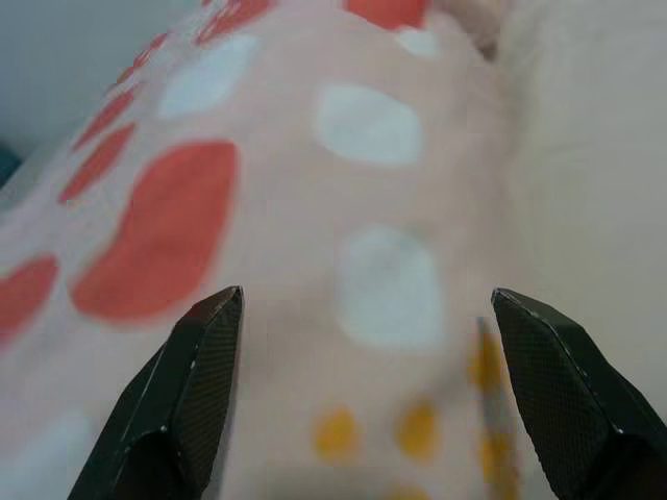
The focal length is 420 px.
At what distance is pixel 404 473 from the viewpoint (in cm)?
10.1

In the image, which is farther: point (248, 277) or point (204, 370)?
point (248, 277)

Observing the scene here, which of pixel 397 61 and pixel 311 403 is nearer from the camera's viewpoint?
pixel 311 403

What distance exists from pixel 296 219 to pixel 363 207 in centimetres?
2.2

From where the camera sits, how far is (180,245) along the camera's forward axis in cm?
13.2

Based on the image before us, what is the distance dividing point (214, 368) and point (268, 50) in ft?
0.50

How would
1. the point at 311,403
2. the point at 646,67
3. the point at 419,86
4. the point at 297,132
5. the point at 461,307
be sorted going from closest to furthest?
the point at 311,403 → the point at 461,307 → the point at 297,132 → the point at 419,86 → the point at 646,67

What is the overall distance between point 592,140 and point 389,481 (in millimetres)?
269

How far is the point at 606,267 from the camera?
0.21 m

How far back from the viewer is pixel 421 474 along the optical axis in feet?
0.34

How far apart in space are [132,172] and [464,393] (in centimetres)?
14.3

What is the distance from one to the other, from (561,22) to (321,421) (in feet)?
1.55

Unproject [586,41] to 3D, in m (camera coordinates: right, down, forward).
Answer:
(0.220, -0.182, 0.377)

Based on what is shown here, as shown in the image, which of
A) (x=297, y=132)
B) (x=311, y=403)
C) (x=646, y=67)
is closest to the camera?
(x=311, y=403)

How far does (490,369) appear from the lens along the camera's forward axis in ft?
0.40

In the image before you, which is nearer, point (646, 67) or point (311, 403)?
point (311, 403)

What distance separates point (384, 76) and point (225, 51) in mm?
81

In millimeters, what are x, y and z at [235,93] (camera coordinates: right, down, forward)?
(-43, -62, 172)

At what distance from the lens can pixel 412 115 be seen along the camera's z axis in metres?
0.17

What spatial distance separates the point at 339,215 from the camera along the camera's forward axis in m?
0.13

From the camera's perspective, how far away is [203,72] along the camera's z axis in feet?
0.64

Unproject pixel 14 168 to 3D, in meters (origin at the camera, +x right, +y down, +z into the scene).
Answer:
(-0.679, -0.159, 0.863)

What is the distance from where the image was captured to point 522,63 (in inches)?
15.06
